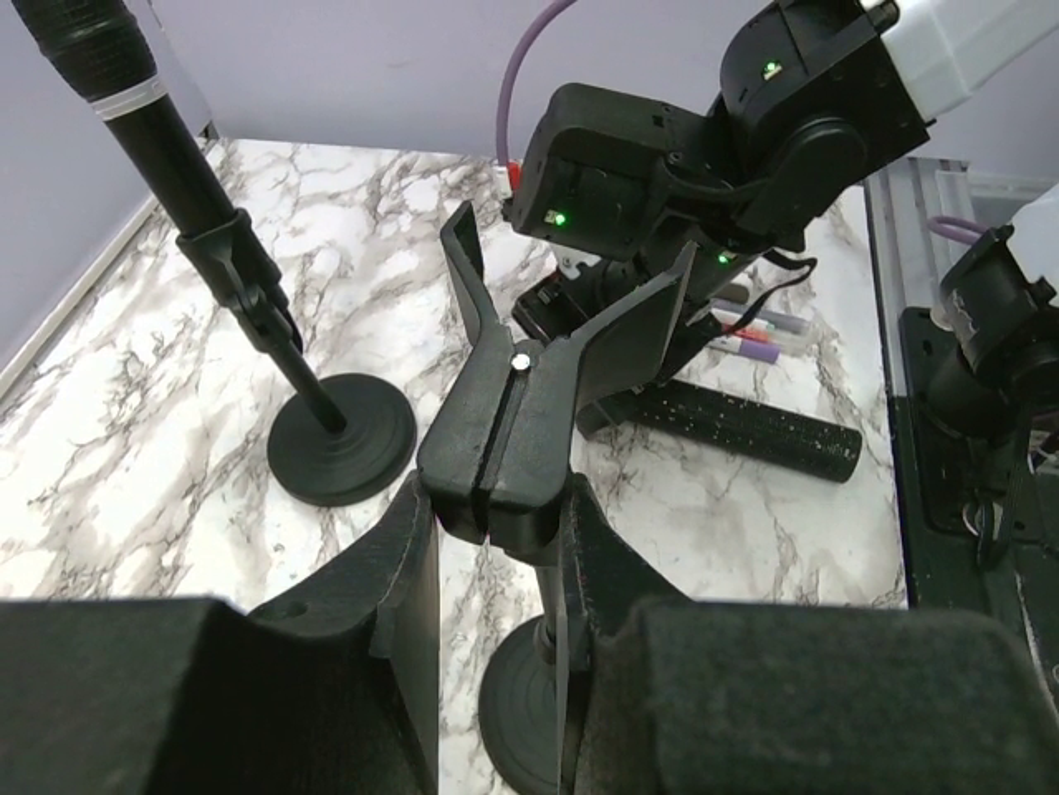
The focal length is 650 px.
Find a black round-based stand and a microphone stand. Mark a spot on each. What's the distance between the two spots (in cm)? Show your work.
Black round-based stand: pixel (328, 467), depth ≈ 46.9 cm
Microphone stand: pixel (343, 434), depth ≈ 48.1 cm
Gap in the image plane ≈ 2.5 cm
Depth gap = 48.1 - 46.9 = 1.2 cm
Straight-line distance = √(gap in the image plane² + depth gap²) = √(2.5² + 1.2²) = 2.8 cm
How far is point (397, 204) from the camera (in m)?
0.658
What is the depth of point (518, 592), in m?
0.425
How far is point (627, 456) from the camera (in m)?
0.477
